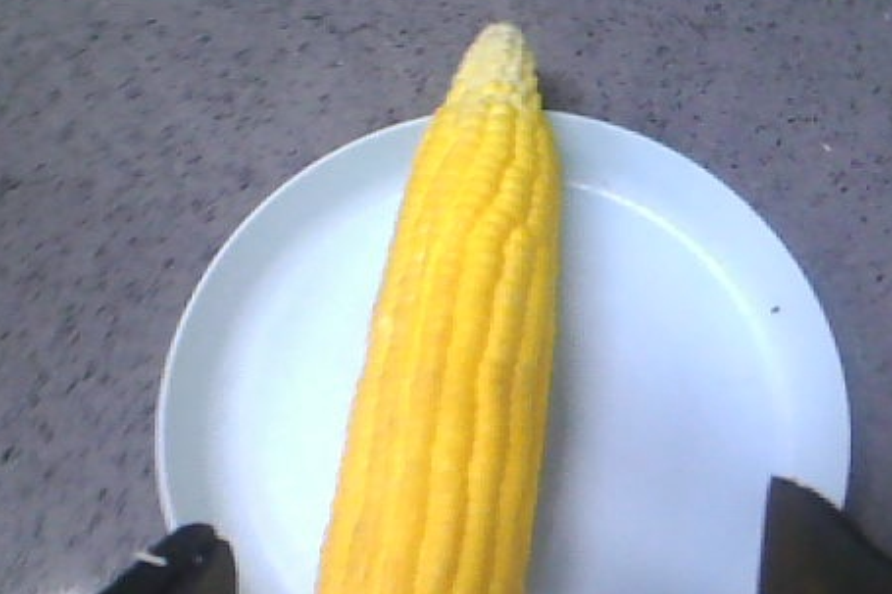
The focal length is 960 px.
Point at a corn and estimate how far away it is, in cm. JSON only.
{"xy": [432, 522], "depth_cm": 21.8}
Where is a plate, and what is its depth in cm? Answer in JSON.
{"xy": [696, 357], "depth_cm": 27.1}
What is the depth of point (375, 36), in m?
0.316
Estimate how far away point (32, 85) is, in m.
0.318
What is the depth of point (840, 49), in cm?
30.3
